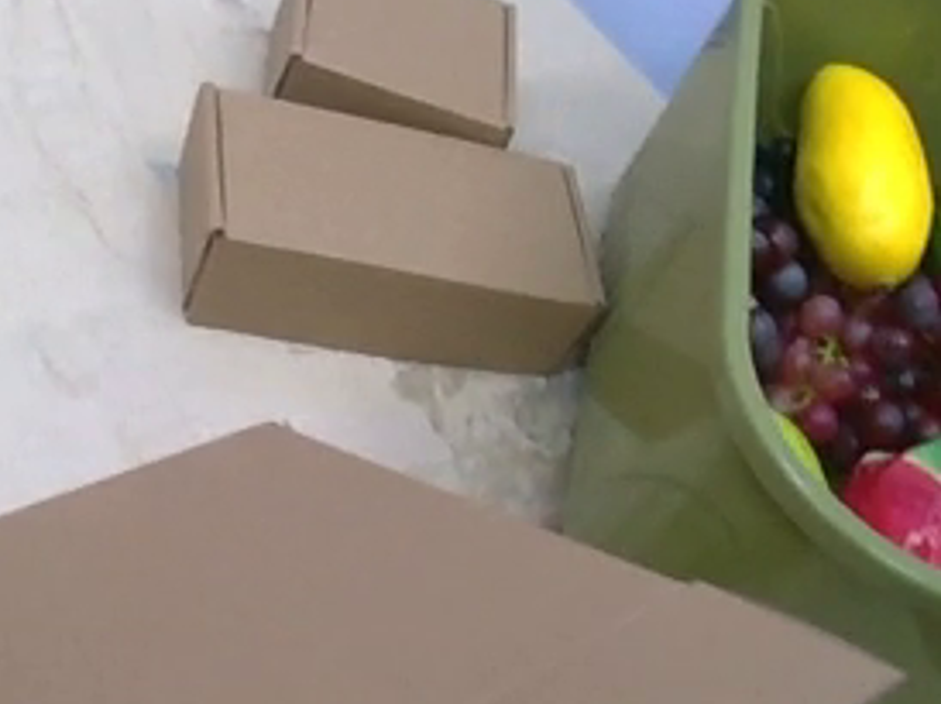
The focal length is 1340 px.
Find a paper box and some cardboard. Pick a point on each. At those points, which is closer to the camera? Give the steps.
Paper box: pixel (341, 231), depth ≈ 56.4 cm
Cardboard: pixel (379, 39), depth ≈ 62.6 cm
Depths: 56.4 < 62.6
Closer to the camera: paper box
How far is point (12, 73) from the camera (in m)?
0.623
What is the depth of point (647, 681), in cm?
31.6
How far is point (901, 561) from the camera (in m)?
0.395
